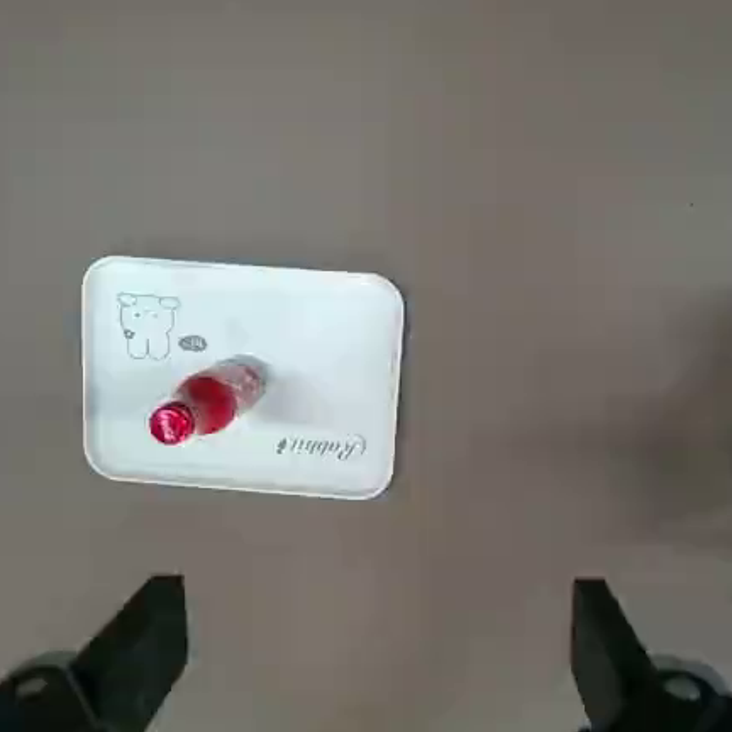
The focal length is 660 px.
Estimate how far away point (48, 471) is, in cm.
65.9
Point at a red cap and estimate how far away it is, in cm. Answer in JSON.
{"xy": [171, 421], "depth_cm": 46.2}
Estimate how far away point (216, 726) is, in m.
0.701
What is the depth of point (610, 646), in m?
0.111
